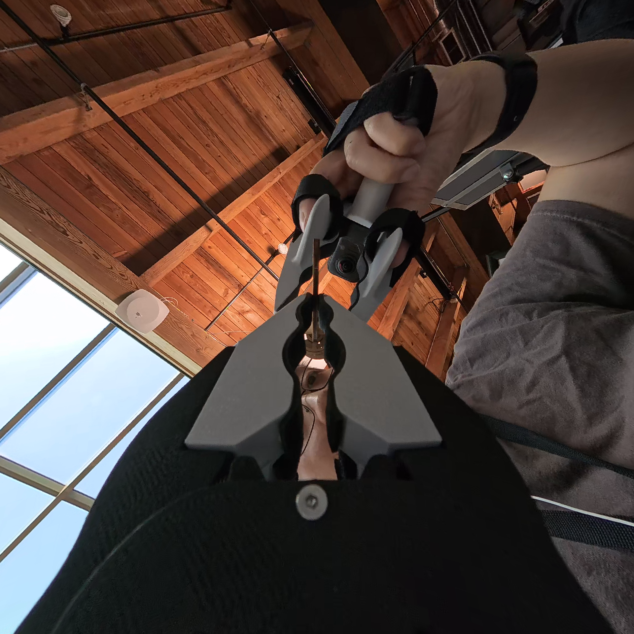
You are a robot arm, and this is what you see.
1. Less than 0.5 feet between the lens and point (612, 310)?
No
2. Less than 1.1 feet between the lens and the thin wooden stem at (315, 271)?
Yes
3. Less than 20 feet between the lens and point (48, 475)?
Yes
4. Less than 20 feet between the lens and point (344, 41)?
Yes
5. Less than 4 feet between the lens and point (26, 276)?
No
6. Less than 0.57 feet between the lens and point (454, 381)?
No
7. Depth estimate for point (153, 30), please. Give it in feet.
It's roughly 9.2 feet from the lens.
